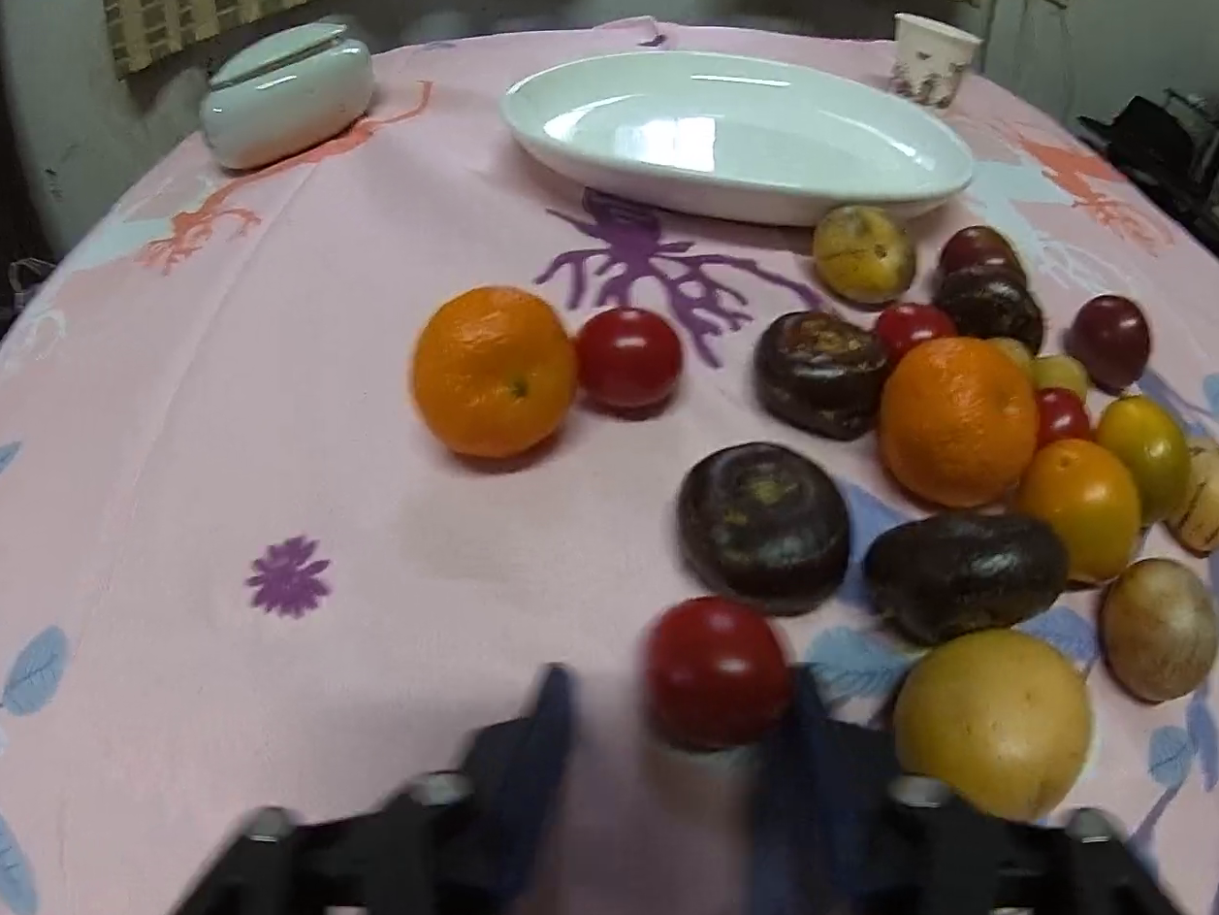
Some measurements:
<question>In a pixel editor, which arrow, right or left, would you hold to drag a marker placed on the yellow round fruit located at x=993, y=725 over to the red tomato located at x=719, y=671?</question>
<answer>left</answer>
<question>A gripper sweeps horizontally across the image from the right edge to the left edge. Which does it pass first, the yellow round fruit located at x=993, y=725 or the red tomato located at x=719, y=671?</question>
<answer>the yellow round fruit</answer>
